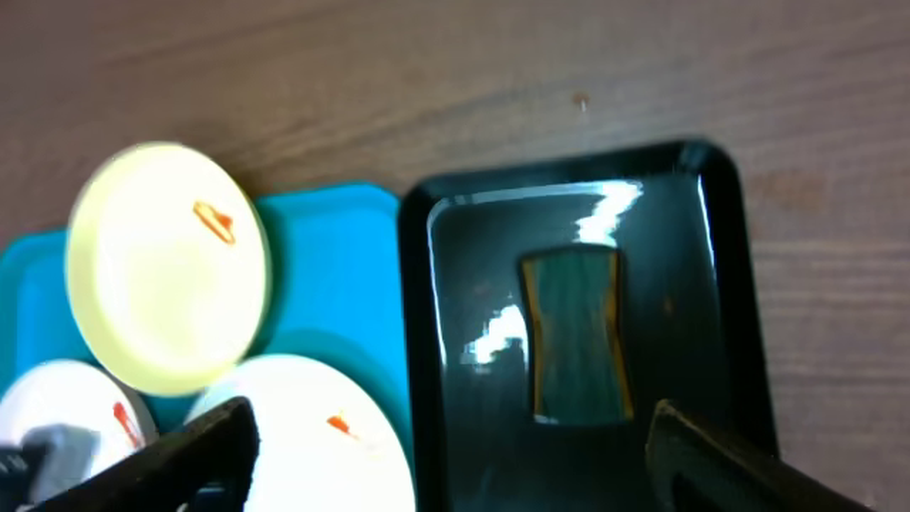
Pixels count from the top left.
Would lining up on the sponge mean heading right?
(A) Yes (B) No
(A) Yes
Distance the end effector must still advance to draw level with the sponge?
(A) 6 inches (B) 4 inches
(A) 6 inches
